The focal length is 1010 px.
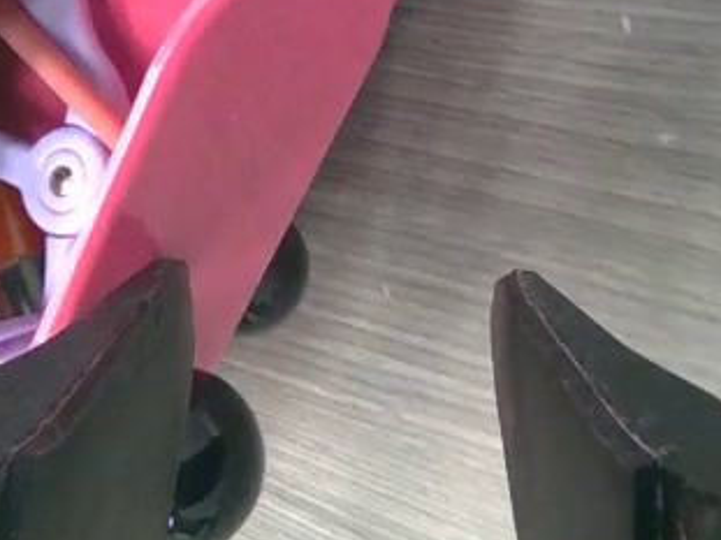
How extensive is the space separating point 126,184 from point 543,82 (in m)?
0.114

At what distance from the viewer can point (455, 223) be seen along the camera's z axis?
23.3 centimetres

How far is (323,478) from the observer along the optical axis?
0.268 metres

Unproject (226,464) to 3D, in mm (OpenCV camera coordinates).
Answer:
(-21, 31, 163)

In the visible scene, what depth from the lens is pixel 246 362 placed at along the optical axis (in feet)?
0.901

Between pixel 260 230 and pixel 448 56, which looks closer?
pixel 260 230

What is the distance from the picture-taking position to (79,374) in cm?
10.0

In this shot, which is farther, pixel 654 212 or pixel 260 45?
pixel 654 212

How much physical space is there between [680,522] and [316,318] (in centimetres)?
19.5

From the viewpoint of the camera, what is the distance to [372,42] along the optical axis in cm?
16.2

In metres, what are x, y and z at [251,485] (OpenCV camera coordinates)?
(-0.018, 0.034, 0.166)

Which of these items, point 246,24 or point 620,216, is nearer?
point 246,24

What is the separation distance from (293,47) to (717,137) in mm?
98

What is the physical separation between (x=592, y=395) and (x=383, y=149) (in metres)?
0.150

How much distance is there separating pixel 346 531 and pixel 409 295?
2.66 inches

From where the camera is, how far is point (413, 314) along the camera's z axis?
0.243 m

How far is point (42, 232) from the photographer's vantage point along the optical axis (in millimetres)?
168

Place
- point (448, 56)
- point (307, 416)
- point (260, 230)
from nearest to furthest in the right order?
point (260, 230)
point (448, 56)
point (307, 416)

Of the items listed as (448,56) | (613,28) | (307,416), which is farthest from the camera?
(307,416)

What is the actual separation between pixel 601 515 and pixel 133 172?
7.3 cm

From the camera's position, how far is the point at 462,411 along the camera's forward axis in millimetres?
242

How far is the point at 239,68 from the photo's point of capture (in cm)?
13.4

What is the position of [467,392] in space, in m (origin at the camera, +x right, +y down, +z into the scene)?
(0.025, 0.028, 0.240)
